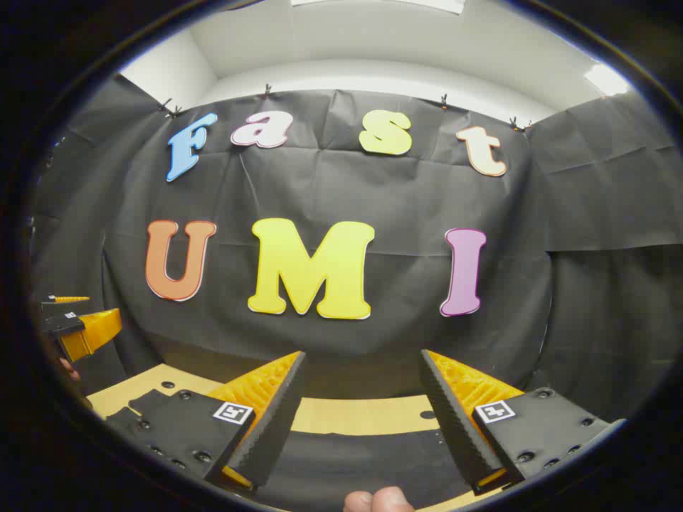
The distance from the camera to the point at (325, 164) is 0.715 m.
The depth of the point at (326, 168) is 0.713 m.
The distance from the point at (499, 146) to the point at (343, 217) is 0.875 m.
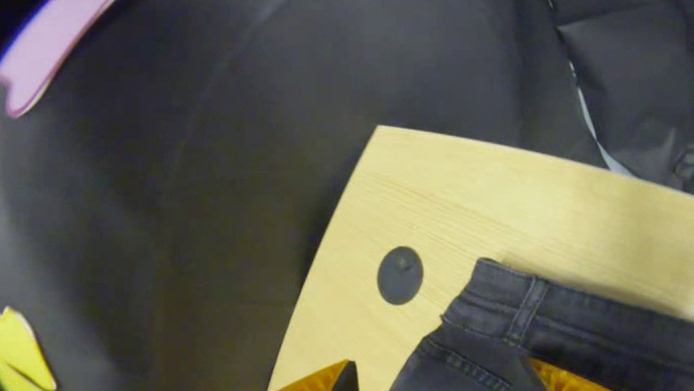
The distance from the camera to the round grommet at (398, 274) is 0.184 m.
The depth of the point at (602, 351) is 0.078 m.
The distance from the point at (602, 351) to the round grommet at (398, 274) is 0.123 m.
